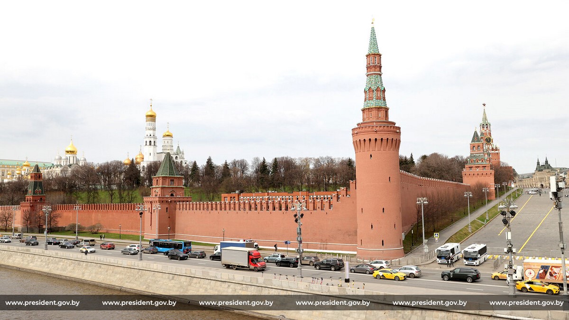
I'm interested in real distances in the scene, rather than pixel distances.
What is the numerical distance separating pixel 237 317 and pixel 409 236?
28.3m

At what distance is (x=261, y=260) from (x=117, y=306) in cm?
1259

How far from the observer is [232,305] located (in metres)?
33.1

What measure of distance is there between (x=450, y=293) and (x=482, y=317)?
3.80m

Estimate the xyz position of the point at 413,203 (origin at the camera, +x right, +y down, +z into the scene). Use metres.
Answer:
(16.57, 5.55, 58.59)

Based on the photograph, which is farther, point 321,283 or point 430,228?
point 430,228

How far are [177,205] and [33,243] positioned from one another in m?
20.0

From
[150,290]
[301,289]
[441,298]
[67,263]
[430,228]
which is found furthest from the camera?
[430,228]

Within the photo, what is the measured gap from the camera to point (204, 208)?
64000 millimetres

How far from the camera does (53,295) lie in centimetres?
3959

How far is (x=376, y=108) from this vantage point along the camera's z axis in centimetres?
4650

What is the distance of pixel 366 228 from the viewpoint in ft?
146

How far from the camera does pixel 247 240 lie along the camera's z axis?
54.7 metres

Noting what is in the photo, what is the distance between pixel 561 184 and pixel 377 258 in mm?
21799

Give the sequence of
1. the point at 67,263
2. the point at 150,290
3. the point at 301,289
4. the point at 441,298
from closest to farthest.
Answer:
1. the point at 441,298
2. the point at 301,289
3. the point at 150,290
4. the point at 67,263

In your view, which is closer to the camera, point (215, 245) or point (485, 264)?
point (485, 264)

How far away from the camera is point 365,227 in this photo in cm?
4475

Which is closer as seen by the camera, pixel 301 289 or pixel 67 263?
pixel 301 289

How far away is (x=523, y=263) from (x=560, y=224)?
694 cm

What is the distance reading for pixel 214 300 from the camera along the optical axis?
34.1 m

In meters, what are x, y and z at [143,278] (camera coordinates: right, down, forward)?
(-12.31, 10.34, 39.88)

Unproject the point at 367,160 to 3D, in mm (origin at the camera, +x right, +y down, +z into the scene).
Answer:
(8292, 0, 45625)

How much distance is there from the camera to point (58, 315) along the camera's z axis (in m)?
33.6
